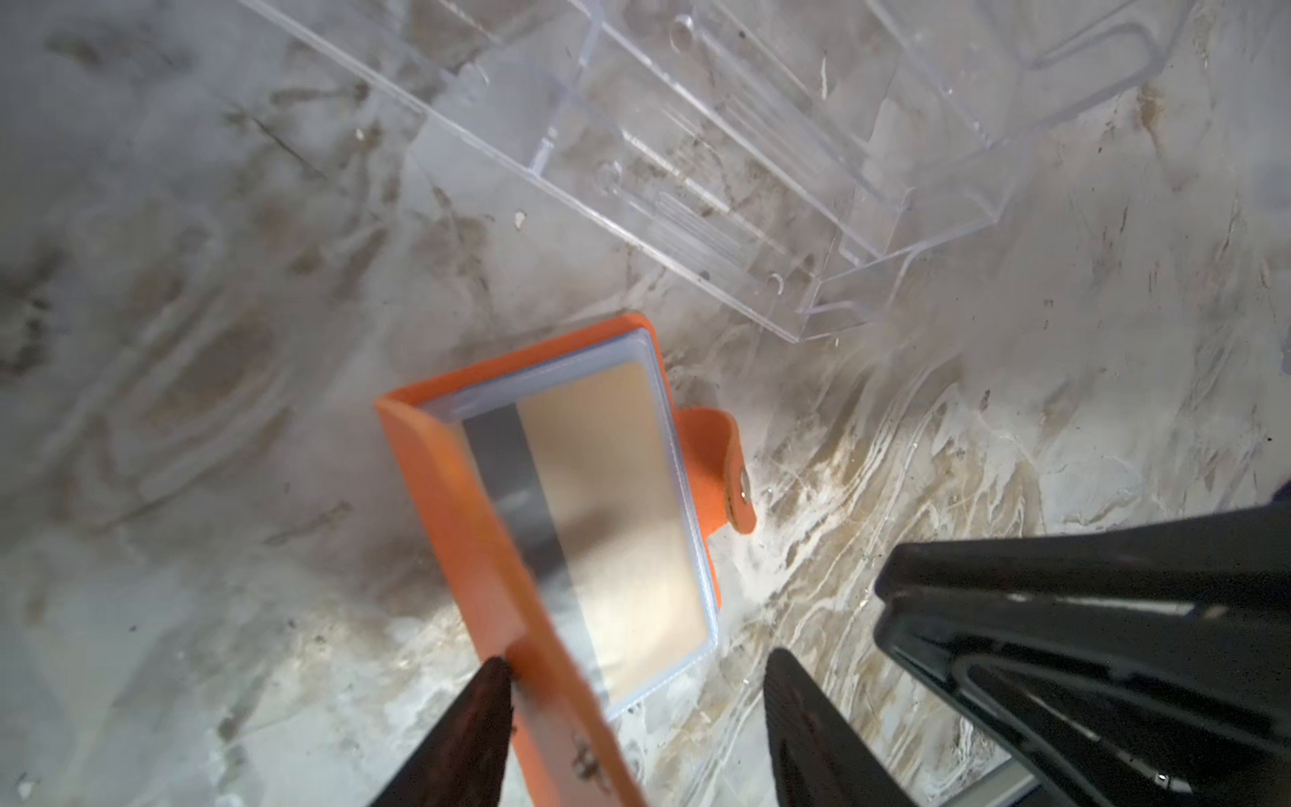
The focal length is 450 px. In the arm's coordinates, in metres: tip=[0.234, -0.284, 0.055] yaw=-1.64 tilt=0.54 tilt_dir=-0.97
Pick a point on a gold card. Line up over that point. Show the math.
Gold card: pixel (623, 502)
Going straight down, the gripper lands at: (583, 612)
Error right in the image ≈ 0.012 m
Error up in the image ≈ 0.027 m
Image right, in the arm's axes = (cos(yaw), sin(yaw)) = (cos(-1.64), sin(-1.64)) = (-0.069, -0.998)
Image up, in the arm's axes = (-sin(yaw), cos(yaw)) = (0.998, -0.069)
Move = error right × image right + error up × image up = 0.012 × (-0.069, -0.998) + 0.027 × (0.998, -0.069) = (0.026, -0.014) m
Goal = tip + move = (0.234, -0.284) + (0.026, -0.014) = (0.260, -0.298) m
Length of the move = √(0.026² + (-0.014)²) = 0.030 m
Lined up before the move (within 0.02 m)? 0.030 ≥ 0.02, so no
